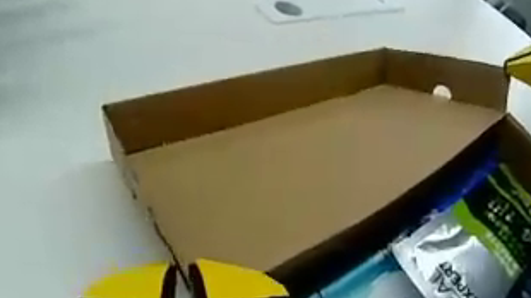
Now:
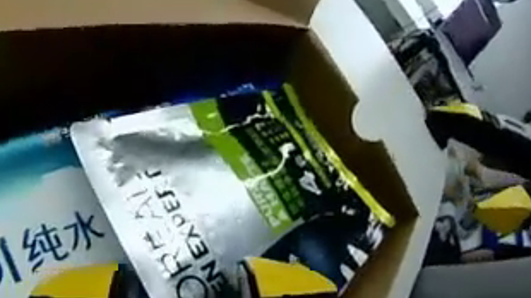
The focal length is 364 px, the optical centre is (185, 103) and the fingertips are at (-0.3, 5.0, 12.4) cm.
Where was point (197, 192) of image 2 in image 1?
[466, 266]
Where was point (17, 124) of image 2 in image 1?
[352, 255]
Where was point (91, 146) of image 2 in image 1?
[406, 257]
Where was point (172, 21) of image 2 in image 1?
[434, 168]
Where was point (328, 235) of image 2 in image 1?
out of view
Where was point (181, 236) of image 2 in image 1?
[464, 296]
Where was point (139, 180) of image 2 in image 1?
[436, 269]
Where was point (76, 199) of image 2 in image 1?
[396, 292]
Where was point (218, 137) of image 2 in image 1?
[470, 225]
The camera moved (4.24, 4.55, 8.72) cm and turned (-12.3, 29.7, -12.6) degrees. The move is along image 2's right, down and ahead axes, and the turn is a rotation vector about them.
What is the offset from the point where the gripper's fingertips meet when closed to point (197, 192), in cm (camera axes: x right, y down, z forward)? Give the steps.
Same point in image 1: (466, 266)
Lens distortion: too large to triangulate
Depth by eye ≈ 14.4 cm
Right of the camera = (x - centre x) · depth / focal length = (197 - 185) · 14.4 / 364 = 0.5 cm
Down from the camera = (y - centre y) · depth / focal length = (192 - 103) · 14.4 / 364 = 3.5 cm
Offset = (right, down, depth) - fingertips = (0.5, 3.5, 14.4) - (-0.3, 5.0, 12.4) = (0.8, -1.5, 2.0) cm
Between the fingers? no
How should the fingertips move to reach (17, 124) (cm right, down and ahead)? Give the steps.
Same point in image 1: (352, 255)
Lens distortion: too large to triangulate
Depth by eye ≈ 13.2 cm
Right of the camera ≈ -6.6 cm
Down from the camera ≈ 0.8 cm
Offset = (right, down, depth) - fingertips = (-6.6, 0.8, 13.2) - (-0.3, 5.0, 12.4) = (-6.3, -4.2, 0.8) cm
Between the fingers? no
